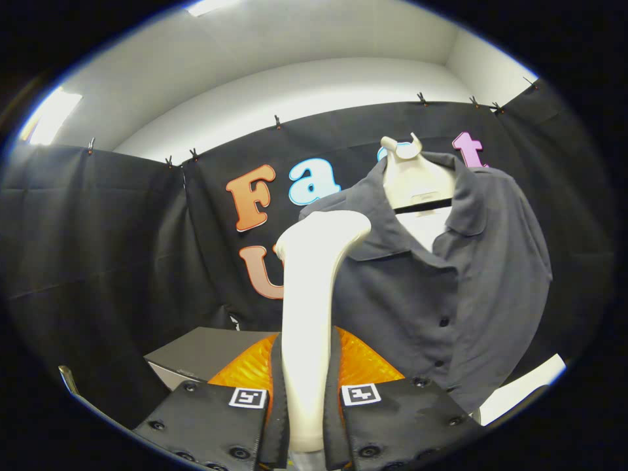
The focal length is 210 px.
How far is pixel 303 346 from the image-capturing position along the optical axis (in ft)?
0.317

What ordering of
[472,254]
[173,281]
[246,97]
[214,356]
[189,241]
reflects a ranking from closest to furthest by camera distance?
[472,254] < [214,356] < [173,281] < [189,241] < [246,97]

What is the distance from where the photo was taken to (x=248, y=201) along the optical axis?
0.966 m

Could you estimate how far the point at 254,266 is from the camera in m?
0.996

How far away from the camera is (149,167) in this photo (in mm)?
799

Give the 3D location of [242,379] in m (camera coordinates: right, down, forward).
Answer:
(-0.032, 0.077, 0.071)

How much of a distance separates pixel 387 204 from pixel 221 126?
178.5cm

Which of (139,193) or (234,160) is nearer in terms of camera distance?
(139,193)

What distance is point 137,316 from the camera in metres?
0.590

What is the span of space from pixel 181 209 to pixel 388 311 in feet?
3.720

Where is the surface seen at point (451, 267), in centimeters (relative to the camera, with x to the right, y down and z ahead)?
(19.1, 5.0, 24.3)

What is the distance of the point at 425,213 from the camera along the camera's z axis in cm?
28.5

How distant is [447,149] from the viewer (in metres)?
0.760

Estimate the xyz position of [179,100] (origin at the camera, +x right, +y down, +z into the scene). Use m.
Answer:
(-1.393, -1.658, 1.387)

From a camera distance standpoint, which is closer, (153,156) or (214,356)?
(214,356)

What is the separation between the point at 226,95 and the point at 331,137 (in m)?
1.470

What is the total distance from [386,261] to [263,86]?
6.642 ft

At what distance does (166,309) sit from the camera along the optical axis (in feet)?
2.446

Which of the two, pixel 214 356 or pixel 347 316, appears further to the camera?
pixel 214 356

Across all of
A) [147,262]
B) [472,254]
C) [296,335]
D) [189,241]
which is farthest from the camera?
[189,241]

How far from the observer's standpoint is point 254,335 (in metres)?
0.618

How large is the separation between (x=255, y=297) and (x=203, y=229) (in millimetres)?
505

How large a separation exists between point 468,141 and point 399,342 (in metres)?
1.065
